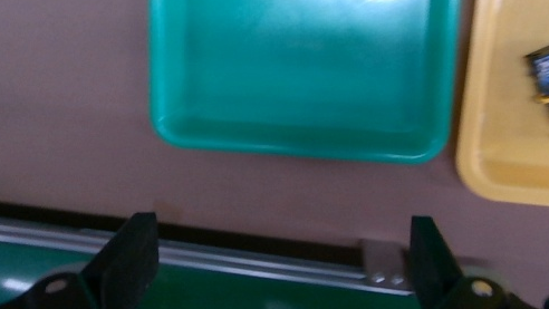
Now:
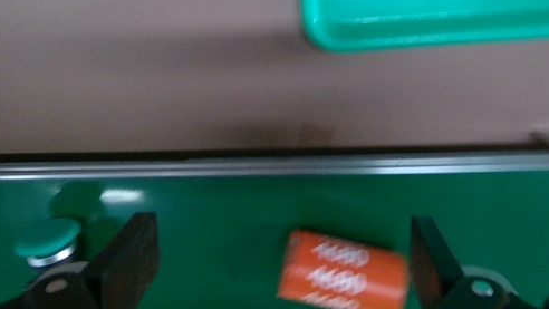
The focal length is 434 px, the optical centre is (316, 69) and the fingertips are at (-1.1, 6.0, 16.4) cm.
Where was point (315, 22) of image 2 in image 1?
[160, 119]
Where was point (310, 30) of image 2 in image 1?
[156, 124]
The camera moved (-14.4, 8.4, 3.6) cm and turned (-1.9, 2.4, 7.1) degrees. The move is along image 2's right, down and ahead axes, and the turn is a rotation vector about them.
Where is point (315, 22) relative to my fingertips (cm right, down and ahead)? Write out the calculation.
Same point in image 1: (160, 119)
Lens distortion: small
With the camera's turn undone = (160, 119) rotated by (1.9, -2.4, -7.1) degrees = (146, 125)
Parallax in x = 146 − 315 = -169 px
Pixels from centre = 146 − 316 = -170 px
Depth = (focal length × move right − pixels from centre × move ahead) ÷ parallax = (434 × (-14.4) − (-170) × 3.6) ÷ (-169) = (-6249.6 − (-612)) ÷ (-169) = -5637.6 ÷ (-169) = 33.4 cm
Right of the camera = (x − centre x) × depth ÷ focal length = (315 − 316) × 33.4 ÷ 434 = -0.1 cm
Down from the camera = (y − centre y) × depth ÷ focal length = (22 − 69) × 33.4 ÷ 434 = -3.6 cm
Offset = (right, down, depth) − fingertips = (-0.1, -3.6, 33.4) − (-1.1, 6.0, 16.4) = (1.0, -9.6, 17.0) cm
Would closing now pinch that exact spot? no
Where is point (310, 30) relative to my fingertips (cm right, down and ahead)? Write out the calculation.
Same point in image 1: (156, 124)
Lens distortion: small
With the camera's turn undone = (156, 124) rotated by (1.9, -2.4, -7.1) degrees = (143, 131)
Parallax in x = 143 − 310 = -167 px
Pixels from centre = 143 − 316 = -173 px
Depth = (focal length × move right − pixels from centre × move ahead) ÷ parallax = (434 × (-14.4) − (-173) × 3.6) ÷ (-167) = (-6249.6 − (-622.8)) ÷ (-167) = -5626.8 ÷ (-167) = 33.7 cm
Right of the camera = (x − centre x) × depth ÷ focal length = (310 − 316) × 33.7 ÷ 434 = -0.5 cm
Down from the camera = (y − centre y) × depth ÷ focal length = (30 − 69) × 33.7 ÷ 434 = -3.0 cm
Offset = (right, down, depth) − fingertips = (-0.5, -3.0, 33.7) − (-1.1, 6.0, 16.4) = (0.6, -9.0, 17.3) cm
Would closing now pinch that exact spot? no
